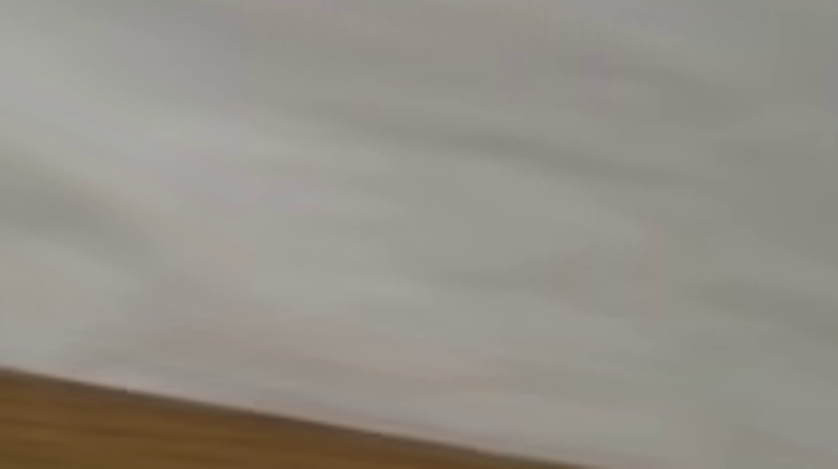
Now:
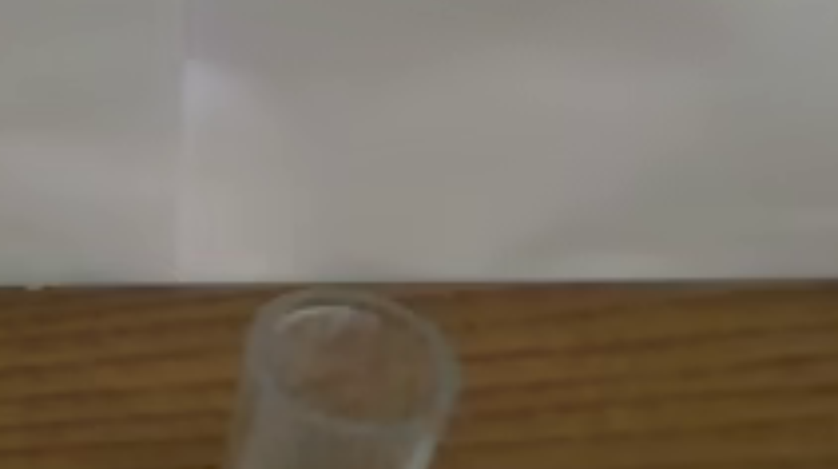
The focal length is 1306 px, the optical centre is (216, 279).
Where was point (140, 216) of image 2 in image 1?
out of view
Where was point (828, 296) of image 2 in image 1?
[275, 425]
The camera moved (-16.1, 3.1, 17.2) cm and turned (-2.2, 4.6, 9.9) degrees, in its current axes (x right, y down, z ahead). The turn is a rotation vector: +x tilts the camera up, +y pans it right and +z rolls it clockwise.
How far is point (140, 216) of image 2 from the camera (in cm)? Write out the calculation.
Same point in image 1: out of view, so can't triangulate
Estimated depth ≈ 30.4 cm
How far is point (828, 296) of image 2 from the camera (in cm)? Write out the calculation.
Same point in image 1: (275, 425)
Lens distortion: small
Without the rotation = (275, 425) rotated by (2.2, -4.6, -9.9) degrees = (190, 371)
Parallax in x = 190 - 828 = -638 px
Pixels from centre = 190 - 216 = -26 px
Depth = (focal length × move right - pixels from centre × move ahead) / parallax = (1306 × (-16.1) - (-26) × 17.2) / (-638) = (-21026.6 - (-447.2)) / (-638) = -20579.4 / (-638) = 32.3 cm
